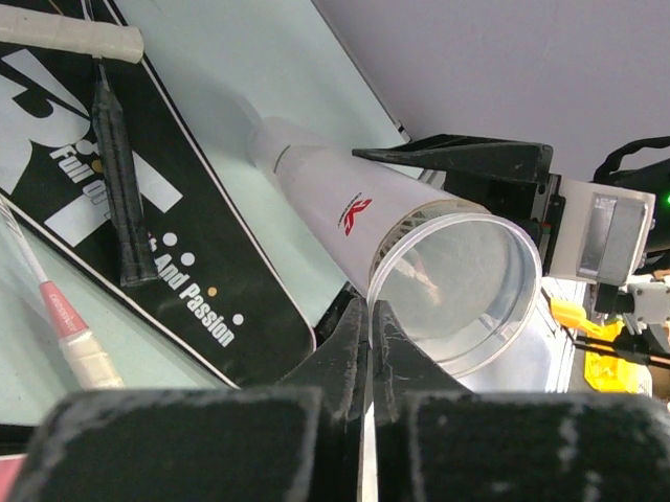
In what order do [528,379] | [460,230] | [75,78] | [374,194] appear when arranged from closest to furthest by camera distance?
[460,230], [374,194], [75,78], [528,379]

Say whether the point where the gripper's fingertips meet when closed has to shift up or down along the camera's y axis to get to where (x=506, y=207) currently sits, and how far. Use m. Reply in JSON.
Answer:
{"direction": "up", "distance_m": 0.046}

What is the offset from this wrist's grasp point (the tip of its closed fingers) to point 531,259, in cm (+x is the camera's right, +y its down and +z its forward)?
(5.7, -1.5, 0.4)

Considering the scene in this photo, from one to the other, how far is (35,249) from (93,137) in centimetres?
11.1

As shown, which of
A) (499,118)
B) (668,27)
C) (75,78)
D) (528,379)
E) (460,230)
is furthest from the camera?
(528,379)

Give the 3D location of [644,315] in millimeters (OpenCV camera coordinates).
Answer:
(153, 32, 207)

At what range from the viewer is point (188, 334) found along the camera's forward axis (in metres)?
0.43

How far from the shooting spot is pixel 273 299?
49.2cm

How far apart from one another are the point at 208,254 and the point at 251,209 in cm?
8.7

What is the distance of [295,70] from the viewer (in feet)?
2.04

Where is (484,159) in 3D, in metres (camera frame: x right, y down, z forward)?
(0.089, -0.054, 0.260)

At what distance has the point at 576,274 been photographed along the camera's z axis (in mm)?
215

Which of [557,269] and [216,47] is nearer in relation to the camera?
[557,269]

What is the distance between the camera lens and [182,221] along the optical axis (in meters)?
0.45

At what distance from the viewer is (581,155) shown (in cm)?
69.1

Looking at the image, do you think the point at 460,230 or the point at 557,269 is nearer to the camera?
the point at 460,230

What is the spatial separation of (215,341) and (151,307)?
0.07 meters

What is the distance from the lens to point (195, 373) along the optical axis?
1.453 ft

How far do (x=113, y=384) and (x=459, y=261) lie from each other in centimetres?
32.0

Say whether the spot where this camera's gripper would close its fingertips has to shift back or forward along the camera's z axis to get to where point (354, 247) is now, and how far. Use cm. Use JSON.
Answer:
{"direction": "forward", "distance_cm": 2.9}

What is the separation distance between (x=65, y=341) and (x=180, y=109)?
258 mm

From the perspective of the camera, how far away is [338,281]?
589 millimetres

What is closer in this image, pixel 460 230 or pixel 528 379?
pixel 460 230

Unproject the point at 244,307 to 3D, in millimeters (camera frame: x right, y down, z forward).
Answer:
(-91, 58, 470)

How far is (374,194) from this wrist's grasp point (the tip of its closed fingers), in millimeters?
59

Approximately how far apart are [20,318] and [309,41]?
0.50 meters

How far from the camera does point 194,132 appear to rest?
496 millimetres
